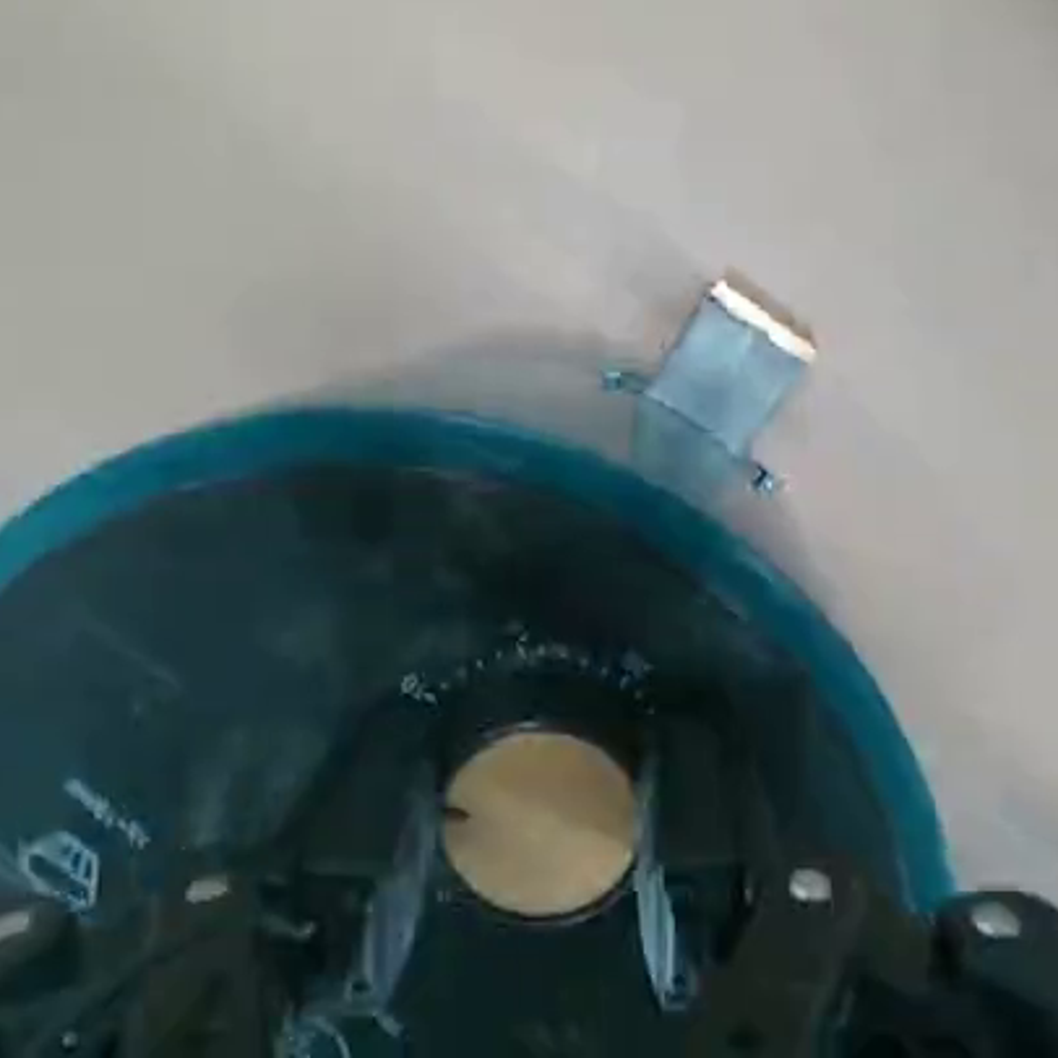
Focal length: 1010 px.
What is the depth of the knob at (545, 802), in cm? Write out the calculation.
Actual span ≈ 3.0 cm
Opposite edges: (514, 913), (566, 733)
Apparent span = sqrt((566 - 514)^2 + (913 - 733)^2) = 187 px
Distance = focal length * actual span / apparent span = 1010 * 3.0 / 187 = 16.2 cm
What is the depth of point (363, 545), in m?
0.169
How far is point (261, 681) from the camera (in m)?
0.172
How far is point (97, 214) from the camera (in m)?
0.429
